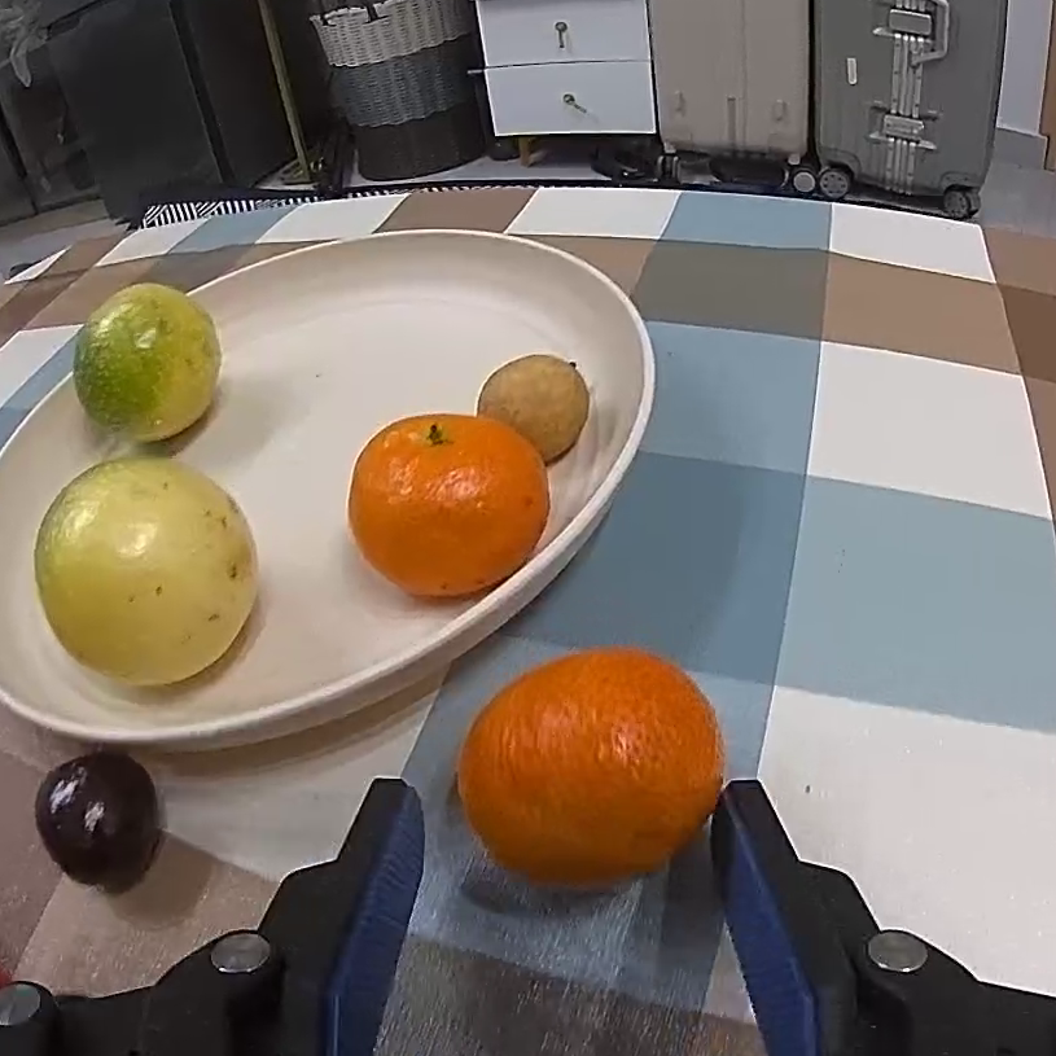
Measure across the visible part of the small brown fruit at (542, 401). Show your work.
Real span ≈ 2.7 cm
Edges: (498, 369), (581, 430)
Apparent span = √((581 - 498)² + (430 - 369)²) = 103 px
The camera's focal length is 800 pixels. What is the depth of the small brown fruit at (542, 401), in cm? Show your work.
Depth = focal length · real span / apparent span = 800 · 2.7 / 103 = 21.0 cm
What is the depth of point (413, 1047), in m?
0.126
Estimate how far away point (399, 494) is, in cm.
16.6
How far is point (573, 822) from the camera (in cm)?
12.1
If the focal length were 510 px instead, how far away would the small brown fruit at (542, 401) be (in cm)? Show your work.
Depth = focal length · real span / apparent span = 510 · 2.7 / 103 = 13.4 cm
